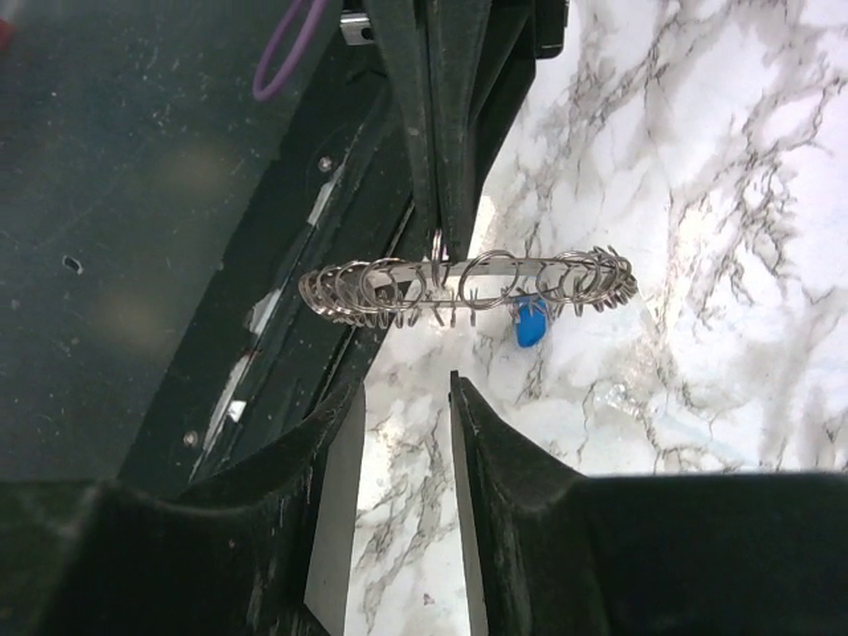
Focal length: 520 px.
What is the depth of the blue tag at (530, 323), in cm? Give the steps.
True span ≈ 2.3 cm
Endpoints: (514, 323), (547, 323)
Span in pixels = 547 − 514 = 33 px
Distance = focal length × true span / span in pixels = 520 × 2.3 / 33 = 36.2 cm
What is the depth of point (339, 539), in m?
0.108
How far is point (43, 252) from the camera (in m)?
0.461
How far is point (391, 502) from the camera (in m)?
0.364
